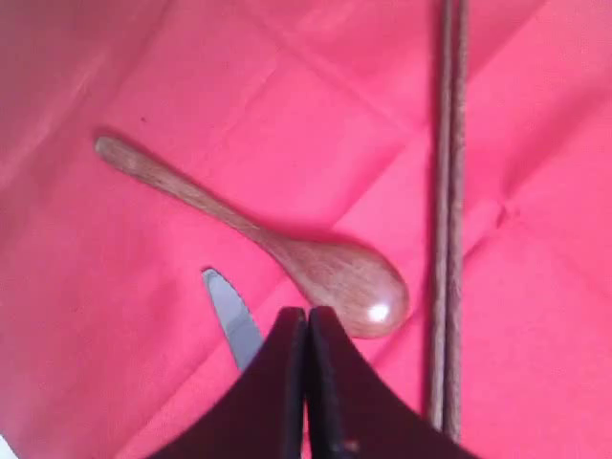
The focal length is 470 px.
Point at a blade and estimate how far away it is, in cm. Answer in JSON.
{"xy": [243, 335], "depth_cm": 23.2}
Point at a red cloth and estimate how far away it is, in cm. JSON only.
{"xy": [292, 105], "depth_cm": 23.4}
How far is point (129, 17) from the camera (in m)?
0.257
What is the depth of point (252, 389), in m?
0.079
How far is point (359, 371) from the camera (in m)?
0.086
